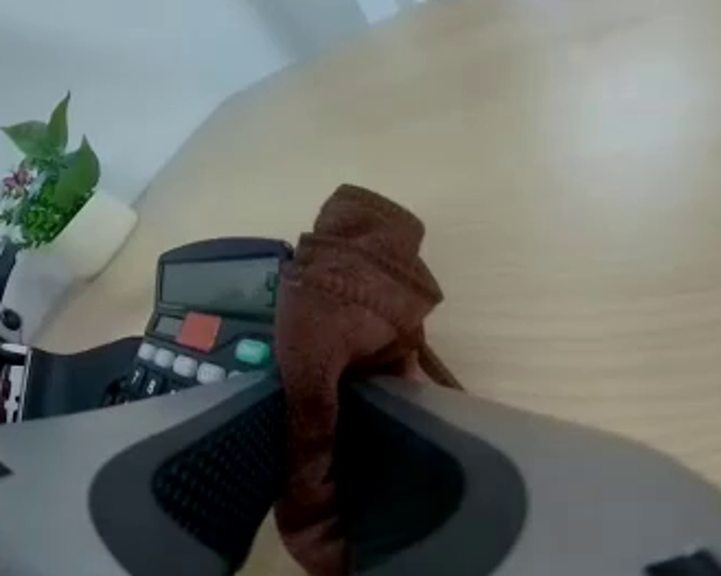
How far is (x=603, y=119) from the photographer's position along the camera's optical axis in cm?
14.7

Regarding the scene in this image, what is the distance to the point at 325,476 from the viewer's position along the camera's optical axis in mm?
115

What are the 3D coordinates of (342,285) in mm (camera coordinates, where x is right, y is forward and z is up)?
(-5, 105, 1)

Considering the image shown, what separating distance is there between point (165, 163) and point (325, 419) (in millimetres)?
653

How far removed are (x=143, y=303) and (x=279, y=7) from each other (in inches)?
42.96

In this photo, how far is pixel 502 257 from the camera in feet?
0.468

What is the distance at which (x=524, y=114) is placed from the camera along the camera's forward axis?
0.583 ft

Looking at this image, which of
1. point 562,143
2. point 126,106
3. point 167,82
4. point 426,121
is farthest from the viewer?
point 167,82

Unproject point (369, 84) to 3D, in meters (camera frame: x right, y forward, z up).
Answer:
(0.014, 0.305, 0.213)

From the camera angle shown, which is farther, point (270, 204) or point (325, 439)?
point (270, 204)

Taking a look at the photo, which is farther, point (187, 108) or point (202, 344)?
point (187, 108)

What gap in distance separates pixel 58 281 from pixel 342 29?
3.563 ft

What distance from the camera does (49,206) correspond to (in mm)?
302

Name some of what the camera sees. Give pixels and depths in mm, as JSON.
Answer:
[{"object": "bunched brown cloth", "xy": [358, 266], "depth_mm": 106}]

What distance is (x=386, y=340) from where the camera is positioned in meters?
0.110

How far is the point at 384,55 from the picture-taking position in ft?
1.104

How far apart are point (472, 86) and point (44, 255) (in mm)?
624

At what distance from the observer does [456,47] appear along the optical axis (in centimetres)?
26.5
